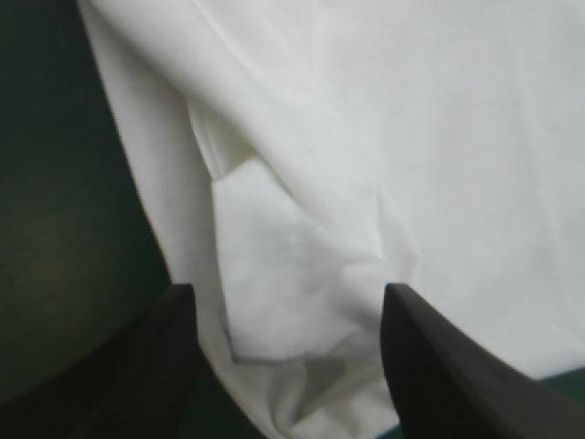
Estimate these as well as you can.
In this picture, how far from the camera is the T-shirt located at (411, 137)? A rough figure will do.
17 centimetres.
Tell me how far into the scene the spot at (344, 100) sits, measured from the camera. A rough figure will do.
16 centimetres.
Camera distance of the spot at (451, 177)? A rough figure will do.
17 centimetres.
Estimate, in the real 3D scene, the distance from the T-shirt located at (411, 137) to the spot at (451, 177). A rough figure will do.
2 centimetres.
